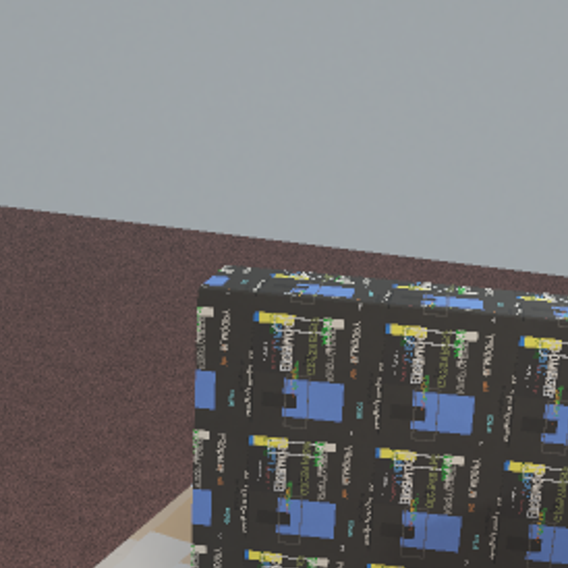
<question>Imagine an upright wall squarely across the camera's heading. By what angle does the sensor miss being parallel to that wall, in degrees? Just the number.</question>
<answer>13</answer>
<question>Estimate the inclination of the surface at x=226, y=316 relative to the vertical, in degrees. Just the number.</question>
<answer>0</answer>
